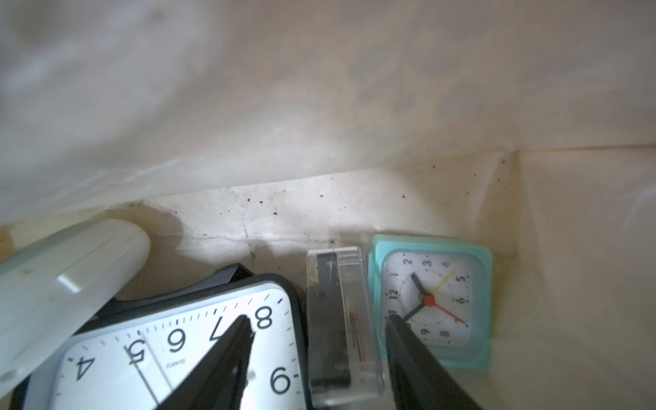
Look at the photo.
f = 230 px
<question>More than 30 cm between the camera and the surface at (196, 336)?</question>
<answer>no</answer>
<question>What's the distance from my viewpoint to the surface at (388, 276), in cm? Number only.</question>
<answer>13.5</answer>
<question>please estimate depth for the surface at (78, 244)
Give it in cm. Number only.</question>
<answer>11.8</answer>
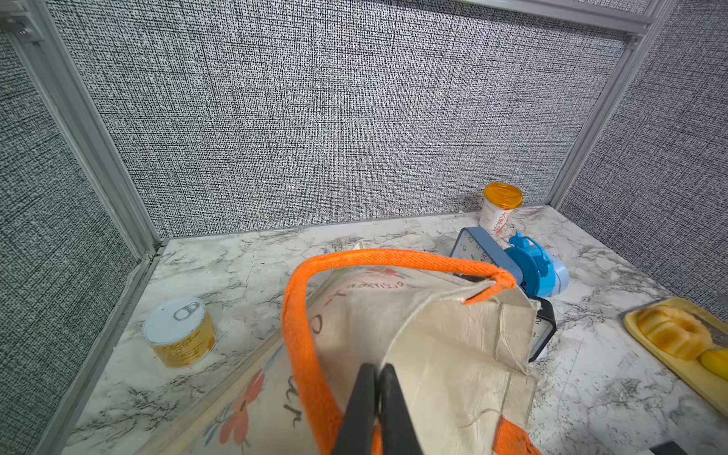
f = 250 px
<question>More than 32 cm between the camera and the surface at (249, 297)?</question>
<answer>yes</answer>
<question>What's the distance from my viewpoint to the surface at (248, 121), in cm? Number only.</question>
<answer>51.2</answer>
<question>please estimate depth for the surface at (438, 187)
Give it in cm. Number only.</question>
<answer>73.8</answer>
